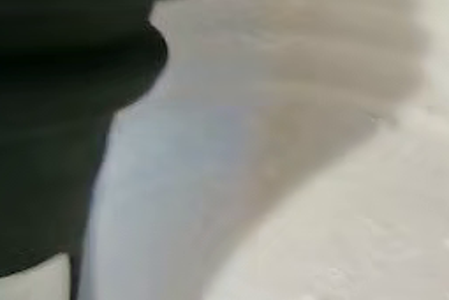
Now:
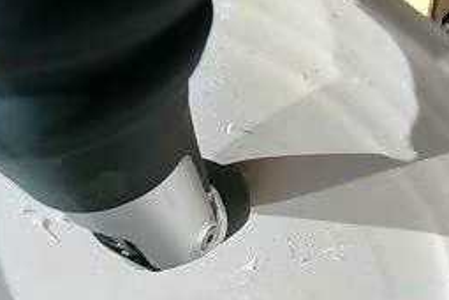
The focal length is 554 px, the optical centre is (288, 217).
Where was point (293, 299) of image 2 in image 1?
out of view
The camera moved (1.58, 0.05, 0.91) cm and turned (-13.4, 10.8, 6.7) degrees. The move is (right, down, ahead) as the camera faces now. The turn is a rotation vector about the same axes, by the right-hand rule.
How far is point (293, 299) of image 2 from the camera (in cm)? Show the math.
In image 1: out of view, so can't triangulate
Estimated depth ~ 15.5 cm
